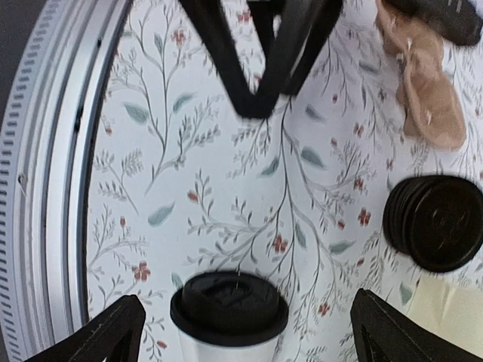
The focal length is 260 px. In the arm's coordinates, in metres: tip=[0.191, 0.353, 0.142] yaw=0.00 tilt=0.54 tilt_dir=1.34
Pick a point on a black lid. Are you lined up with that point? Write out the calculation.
Black lid: at (234, 308)
Spot straight below the gripper: (225, 251)
Error right in the image ≈ 0.000 m
Error up in the image ≈ -0.026 m
Image right, in the arm's axes = (cos(yaw), sin(yaw)) = (cos(0.00), sin(0.00)) = (1.000, 0.000)
Image up, in the arm's axes = (-sin(yaw), cos(yaw)) = (0.000, 1.000)
Move = error right * image right + error up * image up = 0.000 * (1.000, 0.000) + (-0.026) * (0.000, 1.000) = (0.000, -0.026) m
Goal = tip + move = (0.191, 0.353) + (0.000, -0.026) = (0.191, 0.327) m
Length of the move = sqrt(0.000^2 + (-0.026)^2) = 0.026 m
Lined up (within 0.02 m)? 0.026 >= 0.02, so no
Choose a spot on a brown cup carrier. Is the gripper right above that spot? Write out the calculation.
Brown cup carrier: at (426, 94)
Spot straight below the gripper: (225, 251)
Error right in the image ≈ 0.259 m
Error up in the image ≈ 0.171 m
Image right, in the arm's axes = (cos(yaw), sin(yaw)) = (cos(0.00), sin(0.00)) = (1.000, 0.000)
Image up, in the arm's axes = (-sin(yaw), cos(yaw)) = (0.000, 1.000)
Move = error right * image right + error up * image up = 0.259 * (1.000, 0.000) + 0.171 * (0.000, 1.000) = (0.259, 0.171) m
Goal = tip + move = (0.191, 0.353) + (0.259, 0.171) = (0.450, 0.524) m
Length of the move = sqrt(0.259^2 + 0.171^2) = 0.310 m
Lined up (within 0.02 m)? 0.310 >= 0.02, so no
